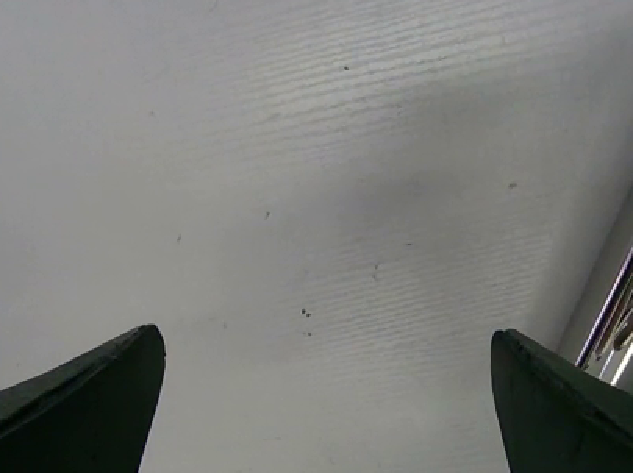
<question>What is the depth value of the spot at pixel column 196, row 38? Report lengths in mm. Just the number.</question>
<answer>274</answer>
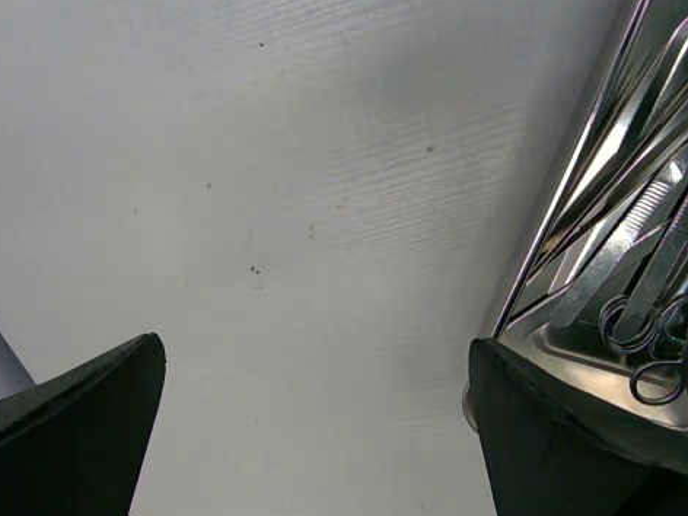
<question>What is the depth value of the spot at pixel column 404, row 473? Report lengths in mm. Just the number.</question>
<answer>360</answer>
